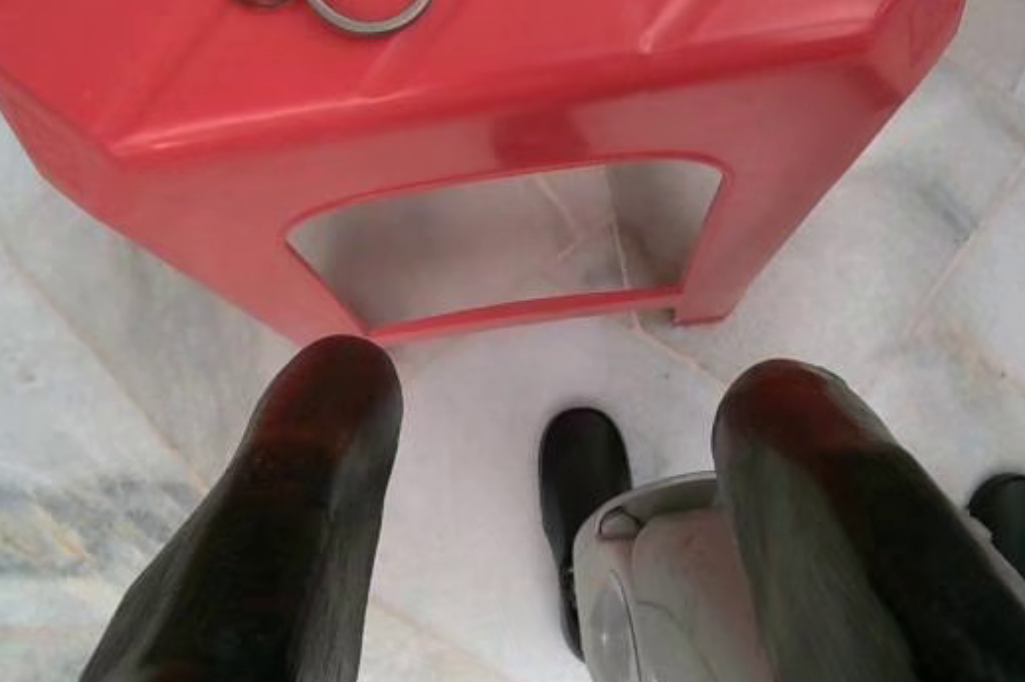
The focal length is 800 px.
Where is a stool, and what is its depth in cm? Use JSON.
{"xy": [743, 32], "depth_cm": 19.7}
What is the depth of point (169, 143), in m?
0.206
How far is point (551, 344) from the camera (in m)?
0.636
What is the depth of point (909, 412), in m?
0.628
